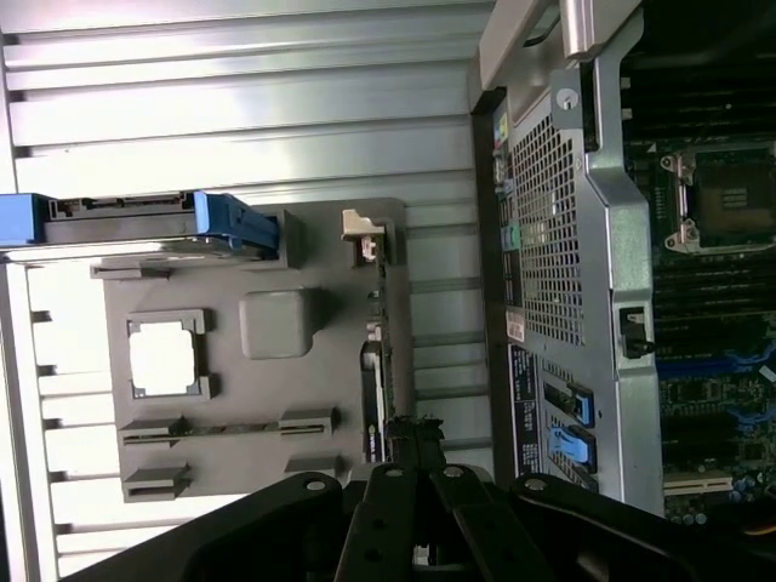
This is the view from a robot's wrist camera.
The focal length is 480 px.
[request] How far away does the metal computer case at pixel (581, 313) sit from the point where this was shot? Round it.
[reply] 21 cm
